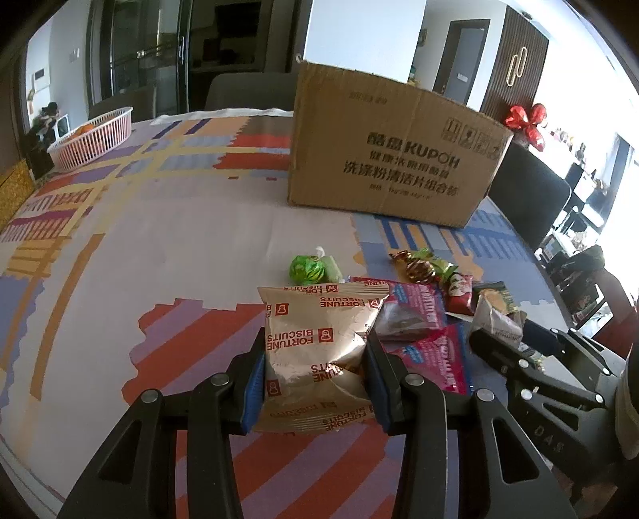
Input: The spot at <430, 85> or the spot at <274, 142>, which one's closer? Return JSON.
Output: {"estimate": "spot at <274, 142>"}
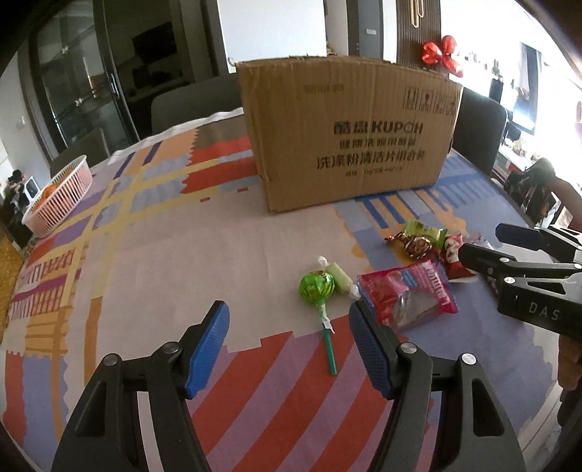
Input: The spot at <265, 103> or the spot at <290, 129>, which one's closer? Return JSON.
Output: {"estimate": "spot at <265, 103>"}
